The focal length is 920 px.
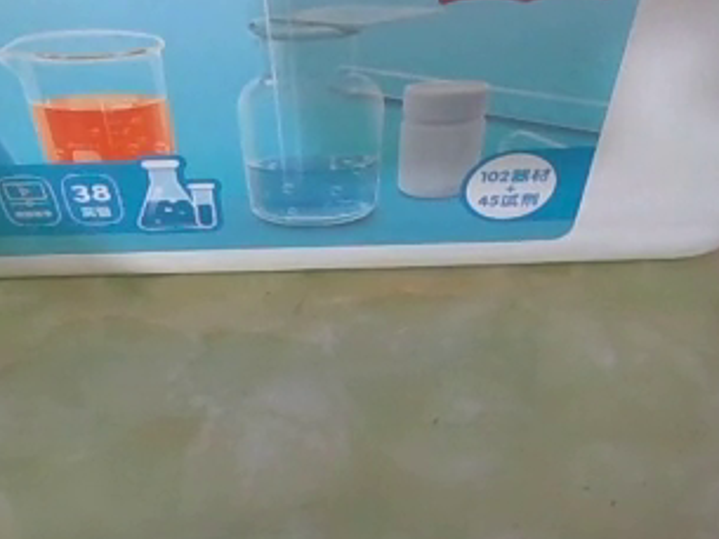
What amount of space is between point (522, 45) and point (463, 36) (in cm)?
1.1

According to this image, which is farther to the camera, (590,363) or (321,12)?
(590,363)

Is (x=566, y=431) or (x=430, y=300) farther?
(x=430, y=300)

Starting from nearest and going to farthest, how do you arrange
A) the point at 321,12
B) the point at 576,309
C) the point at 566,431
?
1. the point at 321,12
2. the point at 566,431
3. the point at 576,309

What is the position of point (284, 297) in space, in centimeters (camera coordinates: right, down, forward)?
(-1.8, 0.7, 21.6)

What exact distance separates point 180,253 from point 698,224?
116mm

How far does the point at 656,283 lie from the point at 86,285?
0.444ft

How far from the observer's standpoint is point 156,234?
0.20m

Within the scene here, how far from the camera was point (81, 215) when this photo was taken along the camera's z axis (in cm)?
19.6

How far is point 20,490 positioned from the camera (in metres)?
0.18

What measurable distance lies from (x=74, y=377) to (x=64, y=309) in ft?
0.07

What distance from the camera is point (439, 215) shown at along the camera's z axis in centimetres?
20.2

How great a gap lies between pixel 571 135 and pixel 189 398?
0.311 feet

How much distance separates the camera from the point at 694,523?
0.17m

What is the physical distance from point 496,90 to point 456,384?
0.06 meters

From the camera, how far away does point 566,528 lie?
0.17 m

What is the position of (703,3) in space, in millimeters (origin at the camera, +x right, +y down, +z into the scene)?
(59, -45, 168)

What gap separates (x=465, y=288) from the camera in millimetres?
219

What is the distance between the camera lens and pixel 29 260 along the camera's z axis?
0.21 meters

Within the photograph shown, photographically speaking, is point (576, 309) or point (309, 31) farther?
point (576, 309)

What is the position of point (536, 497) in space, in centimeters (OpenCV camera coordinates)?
(3.4, 4.5, 17.8)

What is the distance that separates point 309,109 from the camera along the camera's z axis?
7.00 inches

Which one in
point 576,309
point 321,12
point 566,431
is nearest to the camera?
point 321,12
